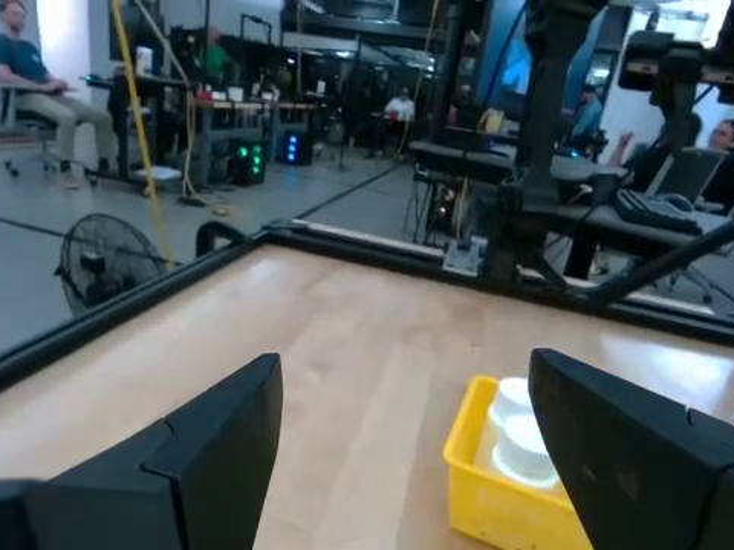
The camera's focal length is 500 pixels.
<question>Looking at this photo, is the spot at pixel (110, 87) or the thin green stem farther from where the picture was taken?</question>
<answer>No thin green stem in view.</answer>
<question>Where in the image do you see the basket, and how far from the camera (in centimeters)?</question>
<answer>(476, 482), 28 centimeters</answer>
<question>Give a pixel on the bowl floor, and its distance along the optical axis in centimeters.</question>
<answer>No bowl floor visible.</answer>
